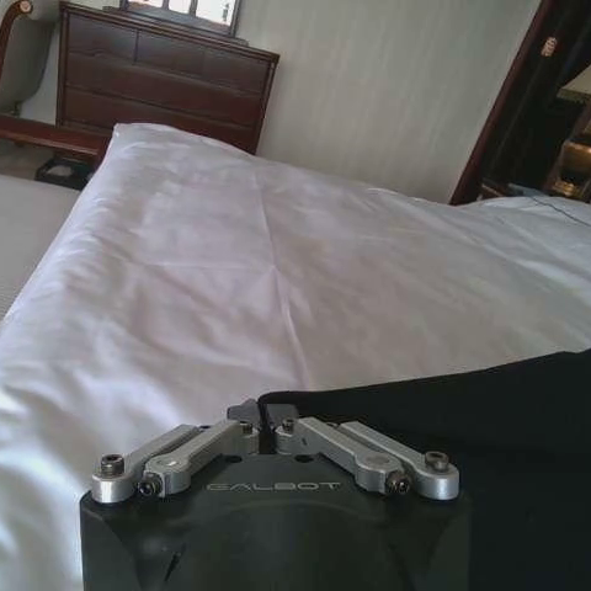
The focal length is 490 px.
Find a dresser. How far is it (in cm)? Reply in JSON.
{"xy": [129, 68], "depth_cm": 261.4}
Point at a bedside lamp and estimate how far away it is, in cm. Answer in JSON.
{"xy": [590, 150], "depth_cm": 209.6}
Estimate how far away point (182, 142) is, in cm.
128.9
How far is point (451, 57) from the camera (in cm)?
310.7
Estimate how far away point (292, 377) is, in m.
0.488
